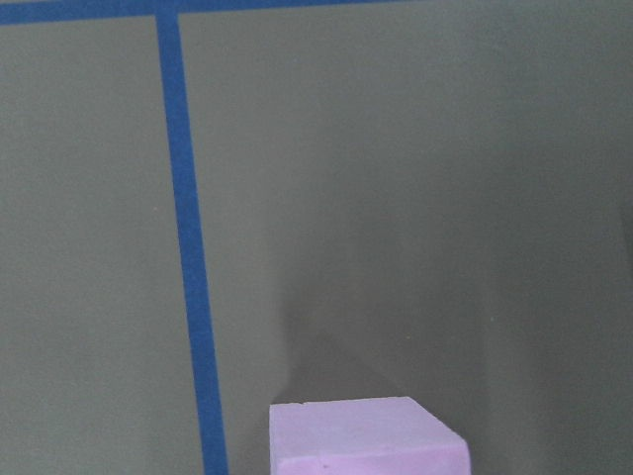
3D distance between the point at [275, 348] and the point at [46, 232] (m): 0.11
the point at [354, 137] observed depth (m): 0.21
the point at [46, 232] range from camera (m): 0.19
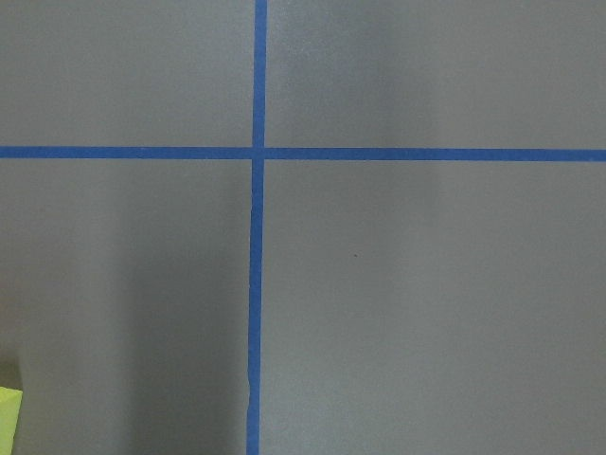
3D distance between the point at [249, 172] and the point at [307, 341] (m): 0.14
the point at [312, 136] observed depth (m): 0.36
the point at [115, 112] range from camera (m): 0.36
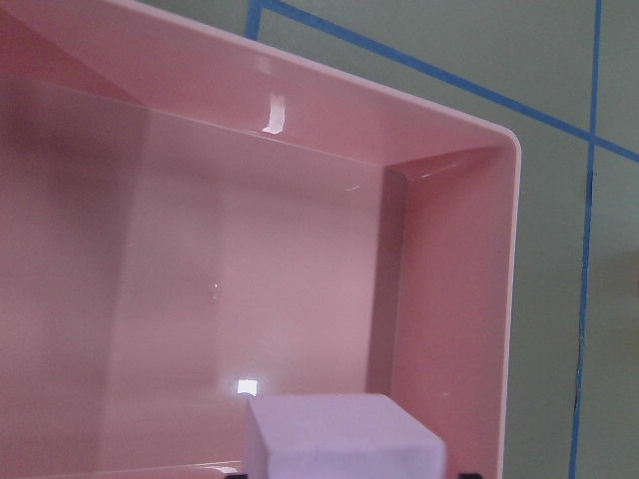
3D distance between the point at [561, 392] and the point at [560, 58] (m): 0.35
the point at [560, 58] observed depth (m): 0.49
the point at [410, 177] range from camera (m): 0.38
